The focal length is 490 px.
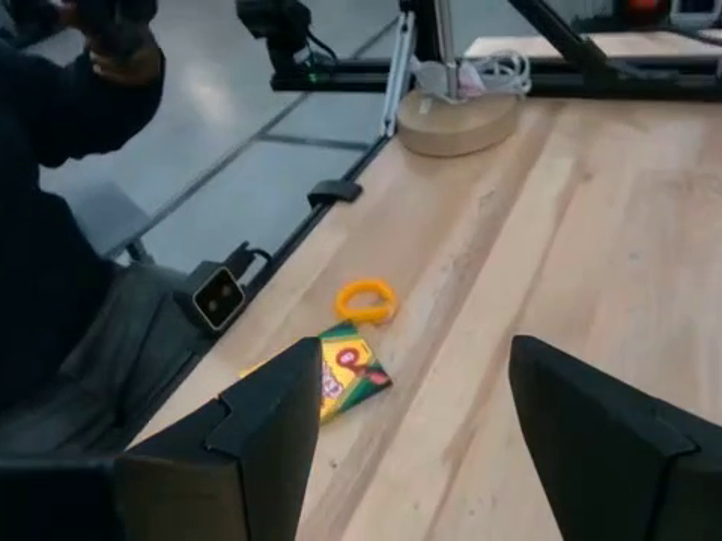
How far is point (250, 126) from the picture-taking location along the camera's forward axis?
115.28 inches

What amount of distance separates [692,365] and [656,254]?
107 millimetres

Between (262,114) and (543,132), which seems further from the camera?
(262,114)

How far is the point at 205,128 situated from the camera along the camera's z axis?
3.08 meters

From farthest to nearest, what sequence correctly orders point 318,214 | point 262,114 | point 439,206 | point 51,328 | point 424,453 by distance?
point 262,114
point 51,328
point 318,214
point 439,206
point 424,453

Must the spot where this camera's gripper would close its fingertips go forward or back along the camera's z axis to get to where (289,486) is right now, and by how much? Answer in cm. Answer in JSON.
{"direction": "back", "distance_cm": 2.9}

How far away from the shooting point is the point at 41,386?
1.899 ft

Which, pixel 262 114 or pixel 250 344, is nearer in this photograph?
pixel 250 344

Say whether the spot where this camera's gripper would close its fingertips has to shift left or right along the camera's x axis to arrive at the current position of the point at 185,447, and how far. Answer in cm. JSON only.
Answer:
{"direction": "left", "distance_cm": 3.3}

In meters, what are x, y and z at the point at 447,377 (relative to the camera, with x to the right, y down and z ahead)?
(0.062, 0.077, 0.348)

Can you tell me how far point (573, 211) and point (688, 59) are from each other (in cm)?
27.9

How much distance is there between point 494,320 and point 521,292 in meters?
0.04

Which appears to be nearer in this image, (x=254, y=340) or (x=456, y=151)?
(x=254, y=340)

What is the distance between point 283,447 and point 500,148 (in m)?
0.53

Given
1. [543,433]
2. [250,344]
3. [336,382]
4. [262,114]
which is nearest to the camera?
[543,433]

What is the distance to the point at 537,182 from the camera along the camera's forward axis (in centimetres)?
48.6

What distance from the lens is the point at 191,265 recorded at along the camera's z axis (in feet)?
6.70

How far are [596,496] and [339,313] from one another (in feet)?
1.14

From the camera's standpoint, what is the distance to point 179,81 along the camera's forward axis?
383.9 centimetres

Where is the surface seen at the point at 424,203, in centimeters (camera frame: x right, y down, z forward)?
(6.6, -6.9, 50.6)

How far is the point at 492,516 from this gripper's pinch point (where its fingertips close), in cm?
21.6

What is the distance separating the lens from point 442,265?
433 mm

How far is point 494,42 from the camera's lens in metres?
0.75

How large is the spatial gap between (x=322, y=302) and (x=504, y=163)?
0.838ft

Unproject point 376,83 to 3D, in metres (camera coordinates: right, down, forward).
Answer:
(0.024, -0.279, 0.726)

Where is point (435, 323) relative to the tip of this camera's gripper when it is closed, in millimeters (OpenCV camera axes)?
(47, 23, 279)

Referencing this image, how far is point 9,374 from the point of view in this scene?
55.1 centimetres
